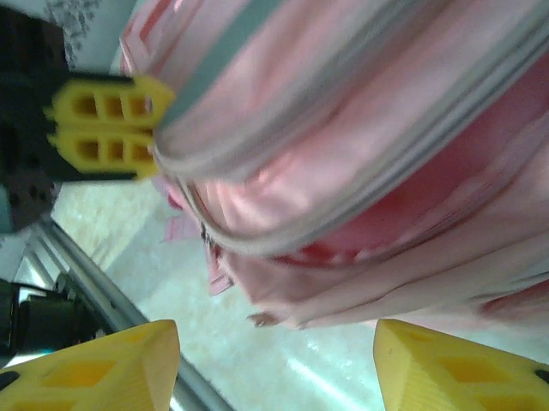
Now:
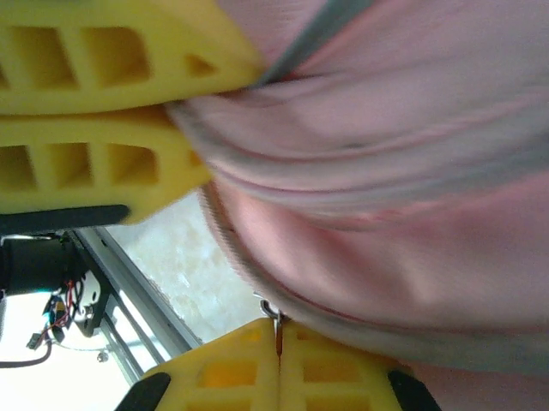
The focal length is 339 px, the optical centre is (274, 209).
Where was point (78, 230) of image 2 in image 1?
[88, 294]
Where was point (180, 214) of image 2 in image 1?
[193, 268]
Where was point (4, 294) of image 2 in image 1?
[17, 352]
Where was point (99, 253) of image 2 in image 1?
[109, 313]
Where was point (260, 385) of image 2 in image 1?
on the gripper
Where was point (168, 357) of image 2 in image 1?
[177, 405]
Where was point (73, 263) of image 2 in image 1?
[83, 324]
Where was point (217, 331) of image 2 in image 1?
[227, 371]
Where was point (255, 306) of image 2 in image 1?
[262, 341]
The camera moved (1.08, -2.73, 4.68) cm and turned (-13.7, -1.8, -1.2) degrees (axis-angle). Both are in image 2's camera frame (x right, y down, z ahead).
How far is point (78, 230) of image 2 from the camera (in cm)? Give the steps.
Match in image 1: (88, 294)
Lens distortion: small
Without the rotation = (88, 294) rotated by (13.7, 1.8, 1.2) degrees = (106, 207)
Parallax in x = 106 - 78 = 28 px
Pixels from centre = 106 - 274 = -168 px
Depth = (focal length × move right - pixels from centre × move ahead) / parallax = (339 × 1.08 - (-168) × 4.68) / 28 = (366.12 - (-786.24)) / 28 = 1152.36 / 28 = 41.2 cm
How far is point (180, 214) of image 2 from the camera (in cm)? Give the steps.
Match in image 1: (193, 268)
Lens distortion: small
Without the rotation = (193, 268) rotated by (13.7, 1.8, 1.2) degrees = (205, 185)
Parallax in y = 185 - 214 = -29 px
Pixels from centre = 185 - 209 = -24 px
Depth = (focal length × move down - pixels from centre × move ahead) / parallax = (339 × (-2.73) - (-24) × 4.68) / (-29) = (-925.47 - (-112.32)) / (-29) = -813.15 / (-29) = 28.0 cm
